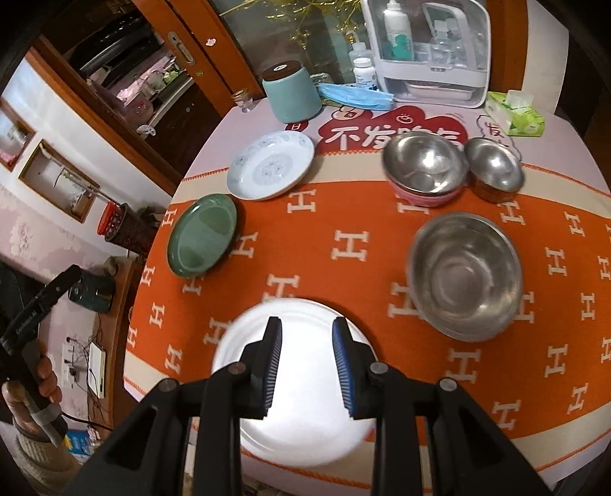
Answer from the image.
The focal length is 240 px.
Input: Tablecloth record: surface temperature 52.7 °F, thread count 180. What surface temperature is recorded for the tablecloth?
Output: The recorded surface temperature of the tablecloth is 52.7 °F.
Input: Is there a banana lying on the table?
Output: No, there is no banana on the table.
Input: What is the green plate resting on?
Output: The green plate is resting on the orange patterned tablecloth.
Input: How far is the small steel bowl @ (495, 168) away from the large steel bowl @ (466, 275)? I need it in mm.
Output: around 182mm
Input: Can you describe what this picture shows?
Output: Black gripper jaws reach over a round table with an orange patterned cloth, where plates, metal bowls, a canister and a tissue pack are set out in a home.
